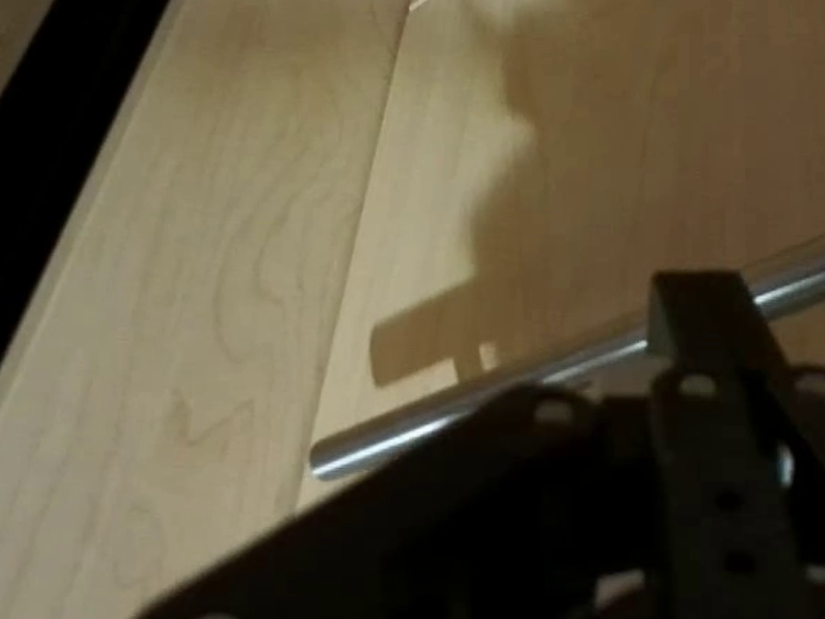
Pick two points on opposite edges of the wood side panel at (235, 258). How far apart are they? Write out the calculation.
Physical span ≈ 9.1 cm
Endpoints: (87, 191), (338, 306)
Span in the image = √((338 − 87)² + (306 − 191)²) = 276 px
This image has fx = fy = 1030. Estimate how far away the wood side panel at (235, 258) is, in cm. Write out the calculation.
Distance = focal length × physical span / span in the image = 1030 × 9.1 / 276 = 34.0 cm
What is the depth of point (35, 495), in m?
0.265
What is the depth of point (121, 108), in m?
0.351
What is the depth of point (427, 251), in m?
0.342
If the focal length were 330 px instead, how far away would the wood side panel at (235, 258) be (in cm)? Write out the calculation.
Distance = focal length × physical span / span in the image = 330 × 9.1 / 276 = 10.9 cm
